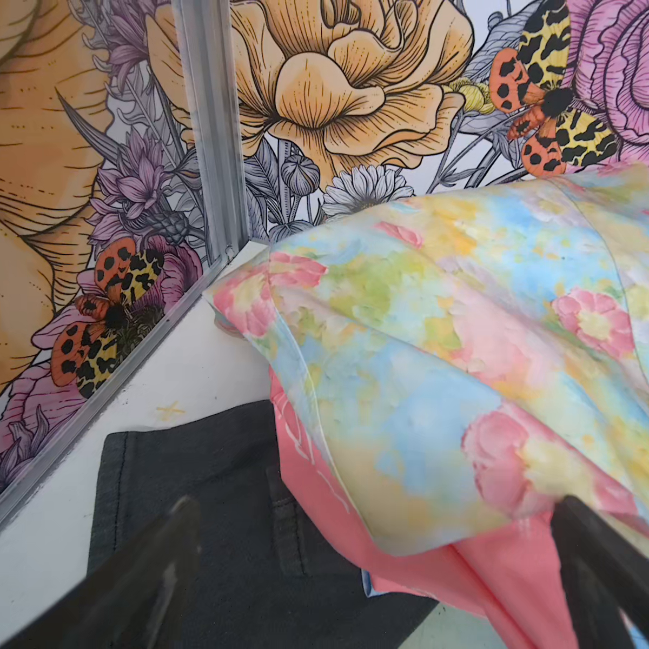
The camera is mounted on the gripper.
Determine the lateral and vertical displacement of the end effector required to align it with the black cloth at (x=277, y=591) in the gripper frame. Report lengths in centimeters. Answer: Left 6.2 centimeters, down 16.0 centimeters
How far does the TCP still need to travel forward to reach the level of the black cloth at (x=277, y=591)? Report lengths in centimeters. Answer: 7.1 centimeters
